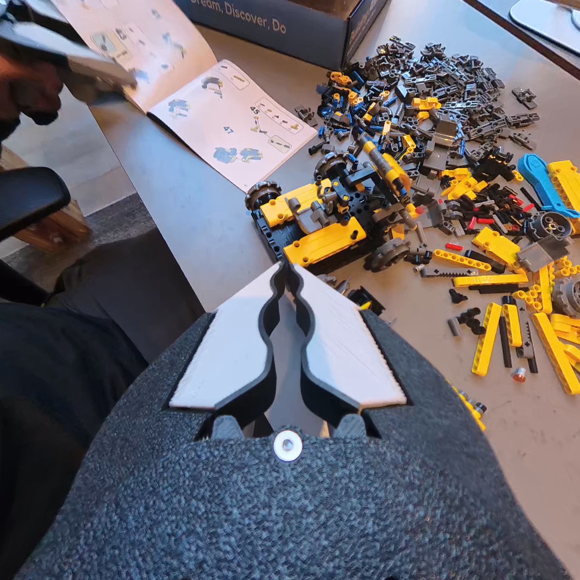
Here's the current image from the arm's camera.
> From this vantage point, how far off is the spot at pixel (2, 330), in centimeters? Format: JSON
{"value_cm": 22}
> Estimate the distance between the camera and the spot at pixel (273, 27). (Unit: centimeters) Format: JSON
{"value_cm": 32}
> please estimate depth for the spot at pixel (30, 33)
(Unit: centimeters) Format: JSON
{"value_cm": 25}
> Compared with the spot at pixel (232, 417), is the spot at pixel (164, 52) farther from the camera? Format: JSON
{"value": true}
> How far from the camera would you say the spot at pixel (224, 55) is, in centimeters? Format: JSON
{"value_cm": 35}
> camera to the spot at pixel (177, 320) distance pls
(Unit: centimeters) Format: JSON
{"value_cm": 33}
> How far is it from the spot at pixel (164, 52) over to the spot at pixel (273, 27), in centimeters? Format: JSON
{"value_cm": 15}
> What is the Euclidean distance between the spot at pixel (232, 417) and the spot at pixel (30, 33), in centimeters? Format: JSON
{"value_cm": 42}
